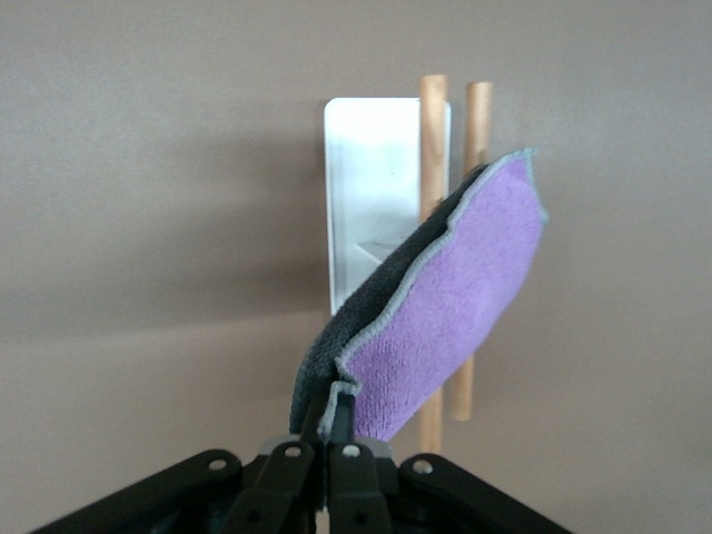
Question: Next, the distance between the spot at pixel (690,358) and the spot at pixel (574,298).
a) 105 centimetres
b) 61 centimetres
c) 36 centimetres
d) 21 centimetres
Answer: d) 21 centimetres

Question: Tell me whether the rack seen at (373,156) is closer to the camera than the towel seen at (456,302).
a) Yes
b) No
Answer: b) No

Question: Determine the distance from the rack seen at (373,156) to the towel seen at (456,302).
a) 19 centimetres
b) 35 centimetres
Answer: a) 19 centimetres

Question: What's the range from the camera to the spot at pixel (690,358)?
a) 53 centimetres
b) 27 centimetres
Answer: a) 53 centimetres

